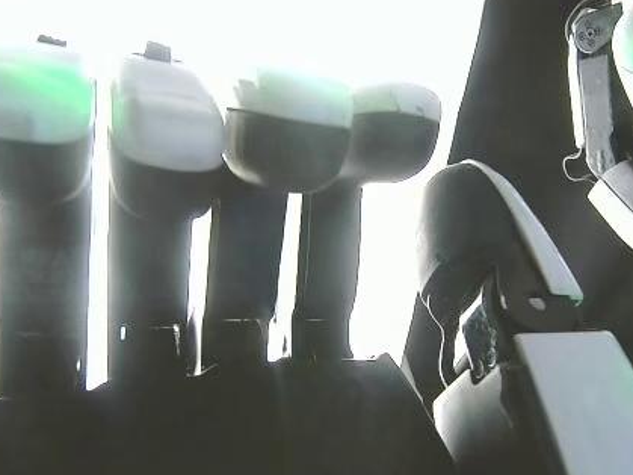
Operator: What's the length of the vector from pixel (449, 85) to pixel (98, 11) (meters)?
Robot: Around 0.325 meters, point to point.
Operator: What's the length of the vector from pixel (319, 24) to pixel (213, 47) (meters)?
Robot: Around 0.092 meters, point to point.
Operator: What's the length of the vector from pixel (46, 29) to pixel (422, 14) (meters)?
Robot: Around 0.311 meters, point to point.
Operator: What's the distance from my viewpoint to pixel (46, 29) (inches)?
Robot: 12.9 inches or so.
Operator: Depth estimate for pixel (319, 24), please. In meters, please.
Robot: Maybe 0.416 meters.
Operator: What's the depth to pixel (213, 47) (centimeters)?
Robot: 38.3 centimeters or so.
